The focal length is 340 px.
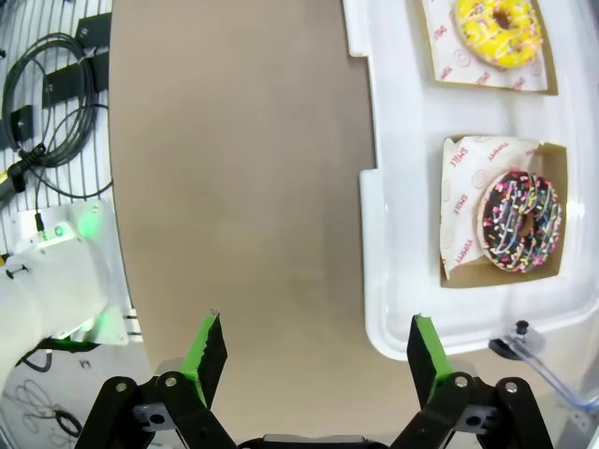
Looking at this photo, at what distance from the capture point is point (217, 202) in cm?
30.9

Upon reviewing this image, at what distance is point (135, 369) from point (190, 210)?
1426 millimetres

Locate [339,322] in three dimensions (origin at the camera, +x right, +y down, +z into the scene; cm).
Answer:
(3.8, 8.9, 32.5)

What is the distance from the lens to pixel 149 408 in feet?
0.283

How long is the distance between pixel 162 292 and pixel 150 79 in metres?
0.217

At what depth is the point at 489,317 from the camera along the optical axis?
0.309m

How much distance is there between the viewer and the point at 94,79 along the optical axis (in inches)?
16.36

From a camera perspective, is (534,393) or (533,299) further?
(534,393)

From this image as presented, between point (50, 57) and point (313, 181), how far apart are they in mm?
520

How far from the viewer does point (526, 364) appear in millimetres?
328

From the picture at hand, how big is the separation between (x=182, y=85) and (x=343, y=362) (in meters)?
0.319

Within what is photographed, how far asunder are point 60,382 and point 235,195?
1.902 m

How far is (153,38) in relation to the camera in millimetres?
281

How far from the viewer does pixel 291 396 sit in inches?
13.52

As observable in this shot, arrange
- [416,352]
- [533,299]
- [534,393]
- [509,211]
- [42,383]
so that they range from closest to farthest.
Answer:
[416,352]
[509,211]
[533,299]
[534,393]
[42,383]

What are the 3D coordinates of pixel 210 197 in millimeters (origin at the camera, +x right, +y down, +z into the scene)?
(-84, -32, 308)

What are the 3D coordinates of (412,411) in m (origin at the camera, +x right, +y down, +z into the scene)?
(0.130, 0.208, 0.343)

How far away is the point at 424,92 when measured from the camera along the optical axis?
0.905 feet

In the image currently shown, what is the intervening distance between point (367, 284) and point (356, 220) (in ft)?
0.195

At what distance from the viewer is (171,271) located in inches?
12.70

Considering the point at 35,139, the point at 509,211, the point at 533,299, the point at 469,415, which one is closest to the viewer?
the point at 469,415

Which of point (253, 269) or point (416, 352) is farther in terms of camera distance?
point (253, 269)
